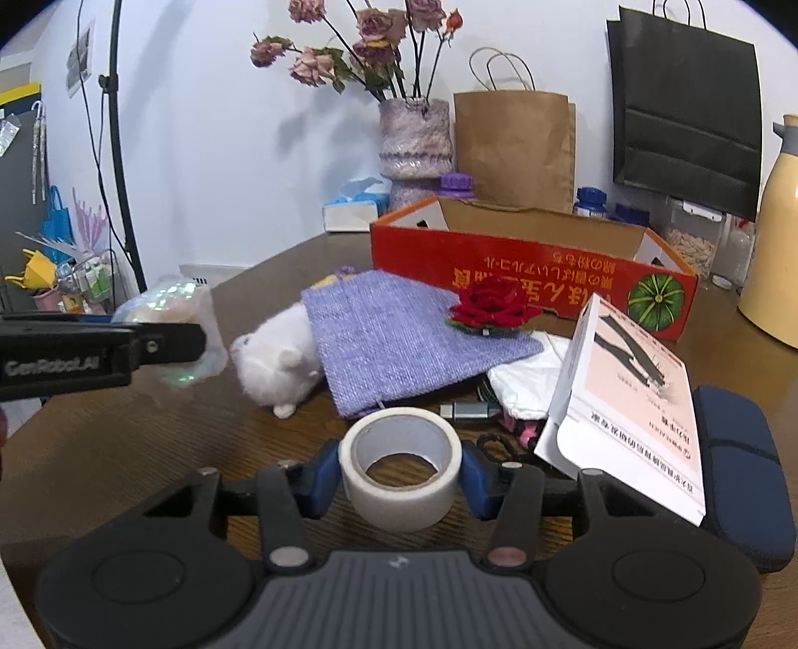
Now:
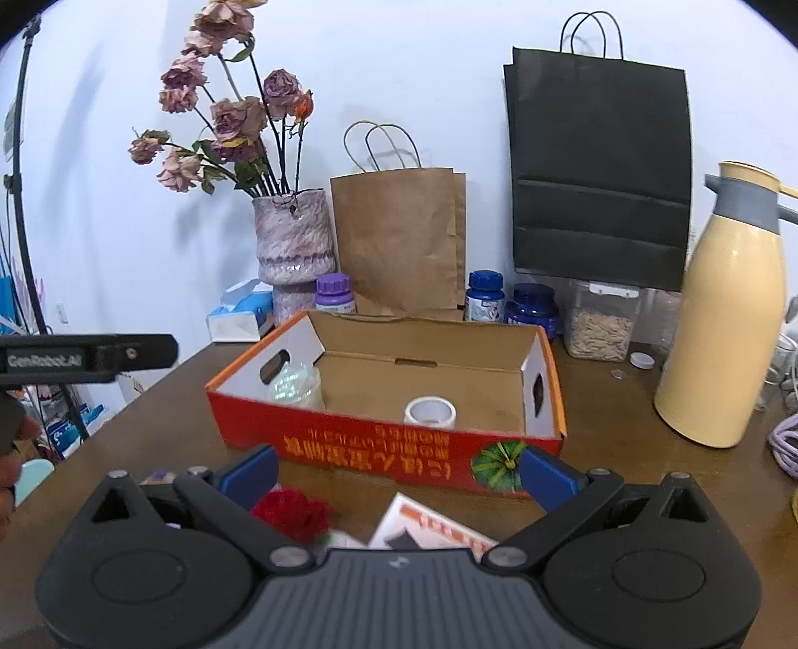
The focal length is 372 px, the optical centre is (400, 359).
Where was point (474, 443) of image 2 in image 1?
[634, 273]
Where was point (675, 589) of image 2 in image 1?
on the gripper
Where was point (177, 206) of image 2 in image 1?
[282, 117]
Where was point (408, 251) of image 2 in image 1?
[528, 159]
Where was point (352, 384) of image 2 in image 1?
hidden
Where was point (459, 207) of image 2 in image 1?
[570, 130]
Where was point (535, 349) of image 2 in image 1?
[646, 243]
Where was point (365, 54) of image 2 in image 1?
out of view
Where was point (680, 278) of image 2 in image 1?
[755, 209]
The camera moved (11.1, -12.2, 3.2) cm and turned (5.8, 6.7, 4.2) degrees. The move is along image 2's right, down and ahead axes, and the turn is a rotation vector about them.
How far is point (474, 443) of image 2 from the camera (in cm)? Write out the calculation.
Match in image 1: (634, 273)
Lens distortion: too large to triangulate
Depth by eye ≈ 26.6 cm
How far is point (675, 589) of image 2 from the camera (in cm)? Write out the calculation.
Match in image 1: it moves with the camera, so can't triangulate
Depth by eye ≈ 3.8 cm
